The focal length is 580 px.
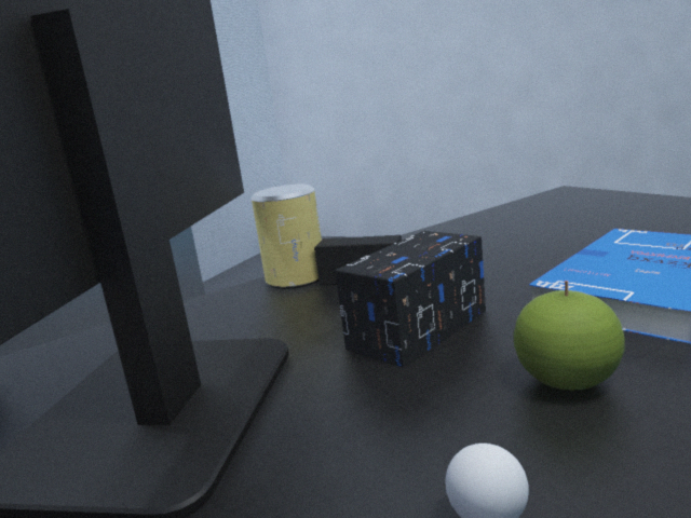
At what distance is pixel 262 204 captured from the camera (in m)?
0.641

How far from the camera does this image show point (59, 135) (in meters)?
0.344

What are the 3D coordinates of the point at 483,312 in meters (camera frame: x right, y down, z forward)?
(0.126, 0.049, 0.537)

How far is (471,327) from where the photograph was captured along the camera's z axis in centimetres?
51.4

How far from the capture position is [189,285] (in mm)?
1774

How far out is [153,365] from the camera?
38.5 cm

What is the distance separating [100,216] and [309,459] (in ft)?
0.656

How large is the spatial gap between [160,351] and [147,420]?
0.170 ft

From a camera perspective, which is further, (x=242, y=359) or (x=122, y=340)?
(x=242, y=359)

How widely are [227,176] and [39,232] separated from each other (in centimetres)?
29.0

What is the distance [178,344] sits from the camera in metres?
0.418

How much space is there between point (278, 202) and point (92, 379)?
0.264 m

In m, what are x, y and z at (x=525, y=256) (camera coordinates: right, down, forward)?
(0.208, -0.003, 0.678)

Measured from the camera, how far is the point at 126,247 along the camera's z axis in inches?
14.18

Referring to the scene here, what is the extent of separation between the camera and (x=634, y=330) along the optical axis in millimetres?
470

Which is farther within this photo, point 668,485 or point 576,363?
point 576,363

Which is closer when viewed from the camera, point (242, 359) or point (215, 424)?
point (215, 424)
